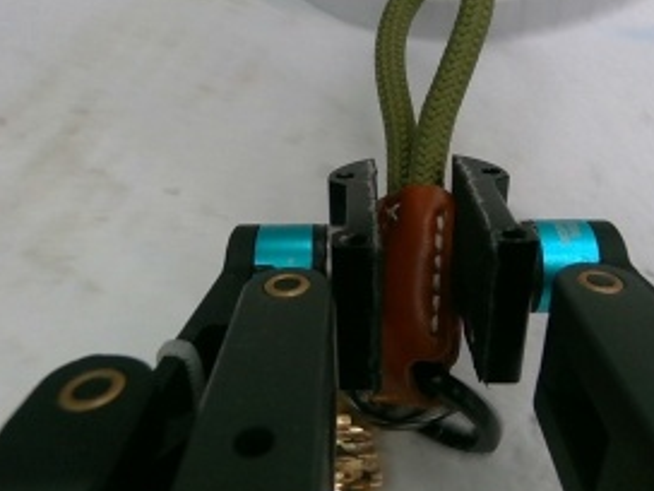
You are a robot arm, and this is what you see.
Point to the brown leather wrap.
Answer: (x=417, y=294)
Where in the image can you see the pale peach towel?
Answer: pale peach towel not visible
